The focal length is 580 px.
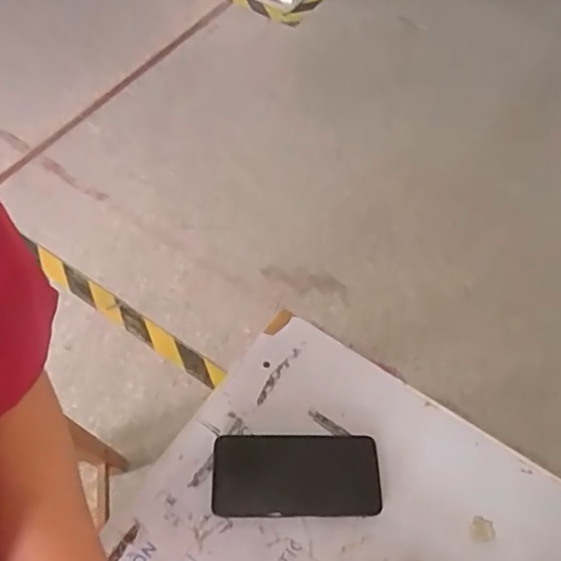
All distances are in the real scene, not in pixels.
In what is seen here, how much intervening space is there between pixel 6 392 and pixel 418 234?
190.8 cm

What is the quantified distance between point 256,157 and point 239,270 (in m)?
0.633

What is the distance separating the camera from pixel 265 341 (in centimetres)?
66.9

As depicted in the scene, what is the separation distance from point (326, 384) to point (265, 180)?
1.528 m

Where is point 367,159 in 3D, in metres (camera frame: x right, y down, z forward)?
(0.324, -0.448, 2.153)

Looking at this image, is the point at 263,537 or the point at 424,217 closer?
the point at 263,537

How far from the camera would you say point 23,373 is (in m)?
0.371

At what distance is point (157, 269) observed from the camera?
165.2 cm

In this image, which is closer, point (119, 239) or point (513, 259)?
point (119, 239)

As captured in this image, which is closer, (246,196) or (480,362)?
(480,362)

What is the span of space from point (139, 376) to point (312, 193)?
3.248ft

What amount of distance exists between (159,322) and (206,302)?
0.138 meters

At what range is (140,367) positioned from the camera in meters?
1.468

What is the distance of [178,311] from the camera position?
158.1cm

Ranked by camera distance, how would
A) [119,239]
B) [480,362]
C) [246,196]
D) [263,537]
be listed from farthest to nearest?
[246,196] → [119,239] → [480,362] → [263,537]

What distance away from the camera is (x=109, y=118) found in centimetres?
203.9

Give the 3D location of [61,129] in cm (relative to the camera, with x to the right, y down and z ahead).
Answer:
(-76.6, -52.9, 202.4)

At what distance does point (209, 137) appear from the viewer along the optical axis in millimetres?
2133

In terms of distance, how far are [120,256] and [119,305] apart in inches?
5.68

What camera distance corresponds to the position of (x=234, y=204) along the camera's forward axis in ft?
6.665

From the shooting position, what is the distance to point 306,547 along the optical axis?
555 millimetres

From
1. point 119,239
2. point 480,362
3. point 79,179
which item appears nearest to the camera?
point 480,362

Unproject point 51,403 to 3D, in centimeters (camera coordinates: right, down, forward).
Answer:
(-15.3, 8.2, 38.7)
